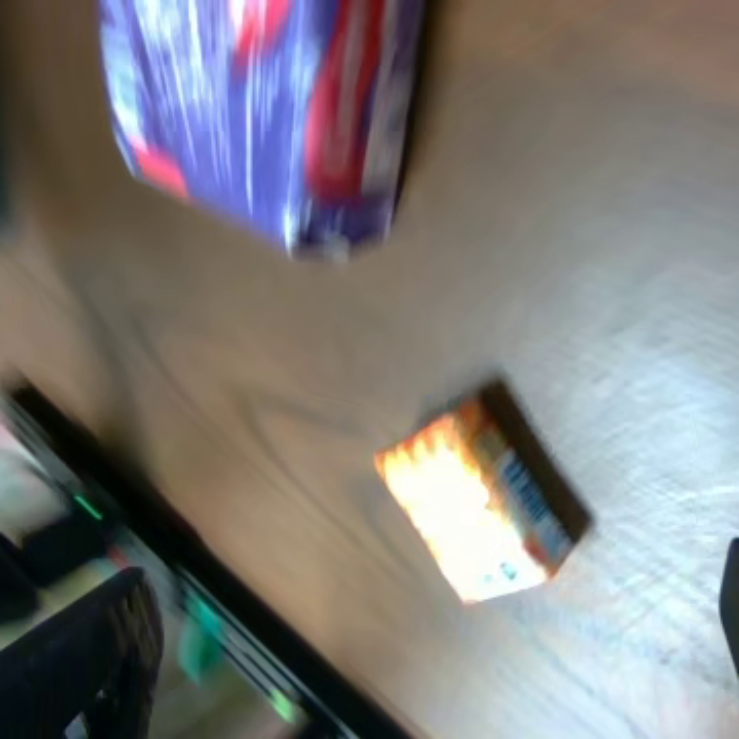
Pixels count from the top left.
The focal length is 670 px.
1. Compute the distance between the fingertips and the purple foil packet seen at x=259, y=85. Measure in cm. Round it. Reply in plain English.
Measured from the fingertips, the purple foil packet seen at x=259, y=85 is 17 centimeters away.
